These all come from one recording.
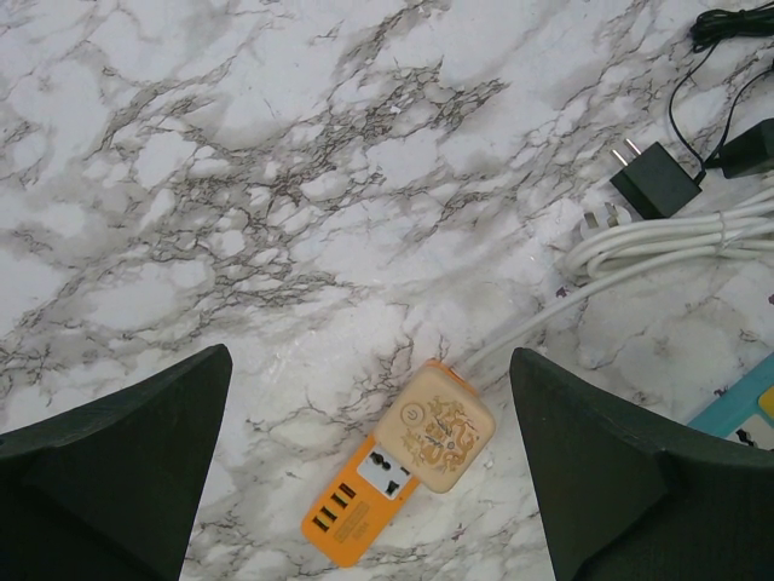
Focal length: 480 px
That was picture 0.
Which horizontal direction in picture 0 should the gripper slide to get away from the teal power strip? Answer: Left.
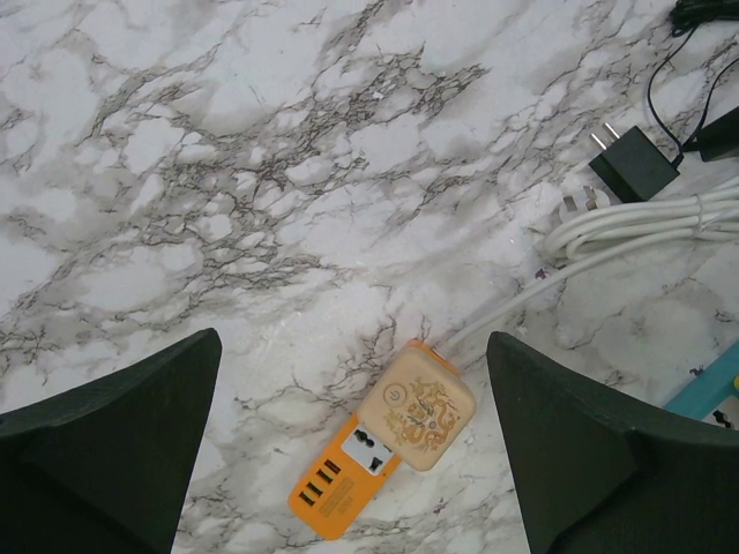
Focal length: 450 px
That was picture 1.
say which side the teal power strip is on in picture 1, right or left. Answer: Right.
